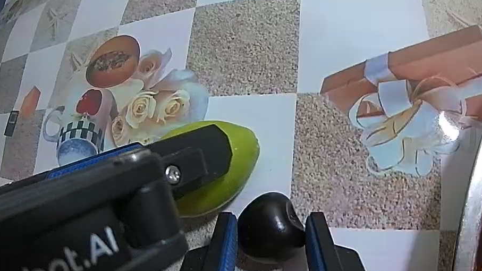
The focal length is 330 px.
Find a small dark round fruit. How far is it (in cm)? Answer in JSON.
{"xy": [270, 229], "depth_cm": 11.9}
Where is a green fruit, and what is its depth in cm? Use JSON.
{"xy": [220, 191], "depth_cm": 12.7}
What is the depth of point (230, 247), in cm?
10.2
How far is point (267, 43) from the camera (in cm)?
16.8
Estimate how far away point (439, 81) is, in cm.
13.6
